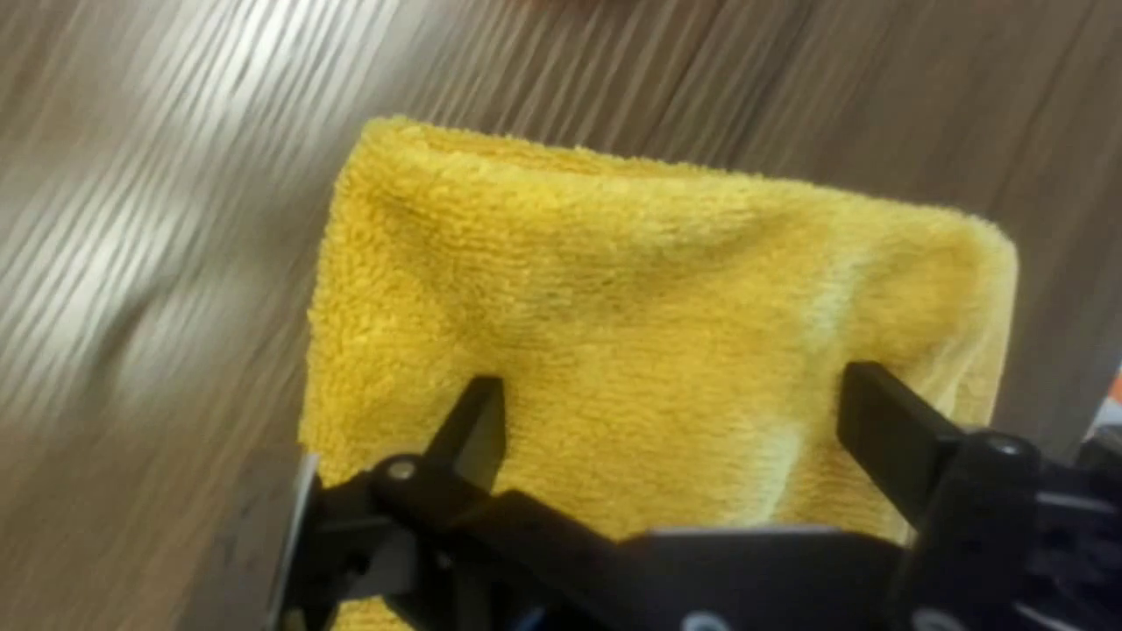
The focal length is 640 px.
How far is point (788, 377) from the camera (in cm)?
15.7
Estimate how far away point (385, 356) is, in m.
0.150
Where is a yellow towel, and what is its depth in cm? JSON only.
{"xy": [614, 324], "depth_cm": 15.3}
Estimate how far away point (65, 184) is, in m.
0.141
